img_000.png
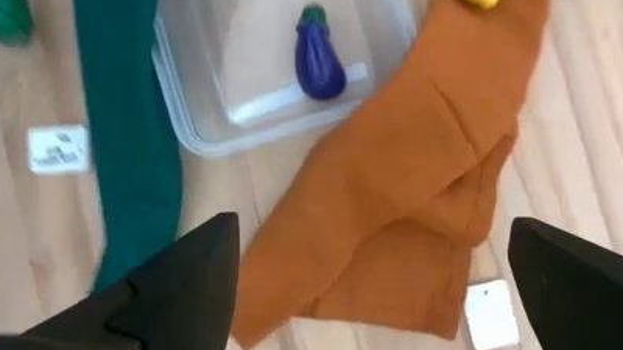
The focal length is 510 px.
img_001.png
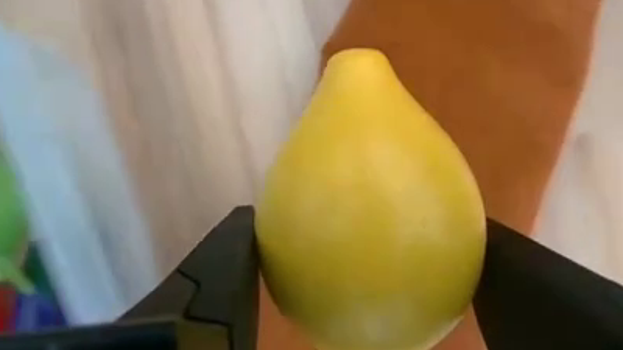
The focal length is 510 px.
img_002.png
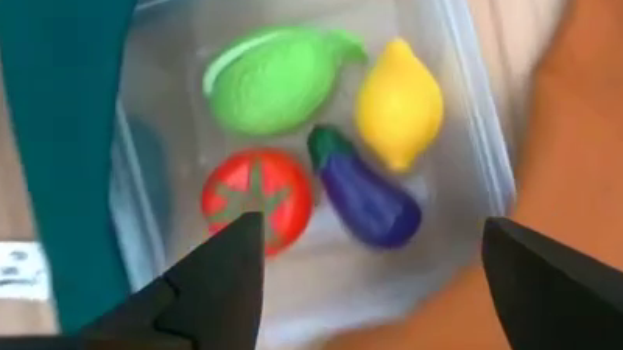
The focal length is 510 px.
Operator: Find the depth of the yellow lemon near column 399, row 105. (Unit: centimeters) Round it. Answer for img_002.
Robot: 23 cm
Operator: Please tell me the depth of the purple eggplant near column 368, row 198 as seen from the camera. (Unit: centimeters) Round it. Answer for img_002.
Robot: 25 cm
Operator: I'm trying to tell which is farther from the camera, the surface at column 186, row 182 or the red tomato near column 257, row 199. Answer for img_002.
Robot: the surface at column 186, row 182
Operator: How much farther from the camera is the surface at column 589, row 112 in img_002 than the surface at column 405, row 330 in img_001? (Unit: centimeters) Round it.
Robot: 15 cm
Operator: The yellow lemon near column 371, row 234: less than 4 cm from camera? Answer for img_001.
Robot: no
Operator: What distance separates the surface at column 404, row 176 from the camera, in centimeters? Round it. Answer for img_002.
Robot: 28 cm
